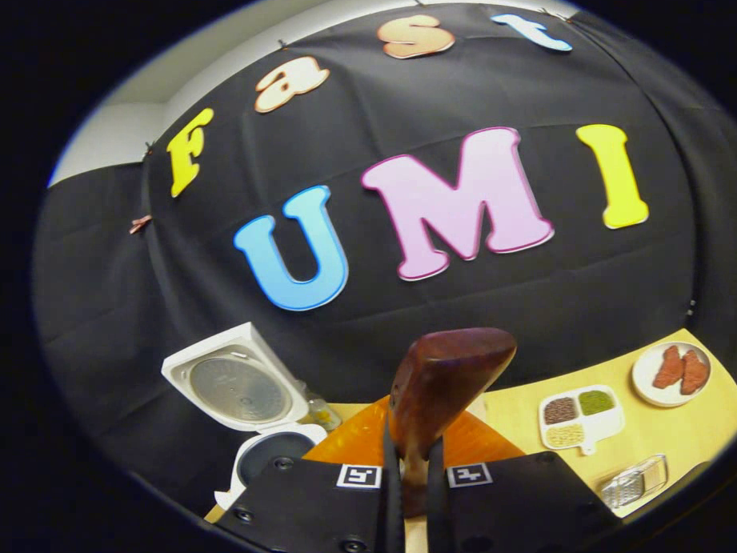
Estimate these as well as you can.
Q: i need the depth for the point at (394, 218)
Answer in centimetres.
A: 54.5 cm
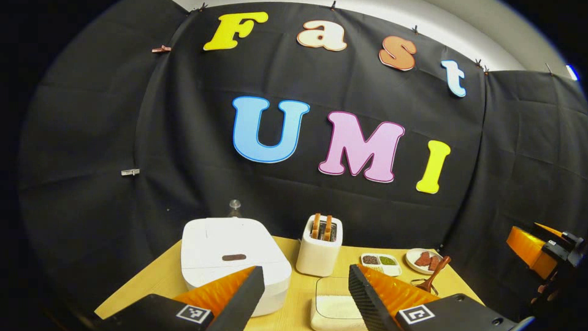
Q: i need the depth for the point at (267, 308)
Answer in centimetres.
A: 32.0 cm
